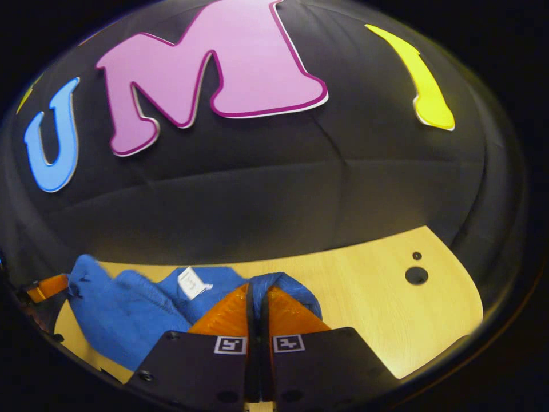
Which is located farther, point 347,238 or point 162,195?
point 347,238

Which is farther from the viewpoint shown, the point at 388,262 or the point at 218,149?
the point at 388,262

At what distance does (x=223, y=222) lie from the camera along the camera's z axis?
32.9 cm

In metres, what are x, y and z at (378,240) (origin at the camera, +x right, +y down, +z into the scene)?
(0.251, 0.089, 0.378)

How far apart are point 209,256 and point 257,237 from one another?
13.3cm

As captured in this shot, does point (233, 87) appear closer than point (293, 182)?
Yes

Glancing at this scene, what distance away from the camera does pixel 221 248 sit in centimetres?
37.0

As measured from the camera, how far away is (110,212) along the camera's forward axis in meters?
0.295

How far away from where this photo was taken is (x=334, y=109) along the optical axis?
222 mm

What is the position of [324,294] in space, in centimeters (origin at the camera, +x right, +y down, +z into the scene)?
(9.5, 17.8, 28.5)

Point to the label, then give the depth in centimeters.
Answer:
(193, 283), 32.8 centimeters

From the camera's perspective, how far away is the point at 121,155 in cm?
22.9

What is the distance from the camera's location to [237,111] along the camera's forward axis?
0.216 metres

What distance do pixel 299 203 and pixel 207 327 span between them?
26.4cm

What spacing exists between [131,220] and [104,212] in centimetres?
8.9

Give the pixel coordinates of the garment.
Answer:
[130,315]

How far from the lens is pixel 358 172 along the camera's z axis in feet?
0.926

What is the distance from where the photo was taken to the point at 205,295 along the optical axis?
295mm

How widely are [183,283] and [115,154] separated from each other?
1.095 feet
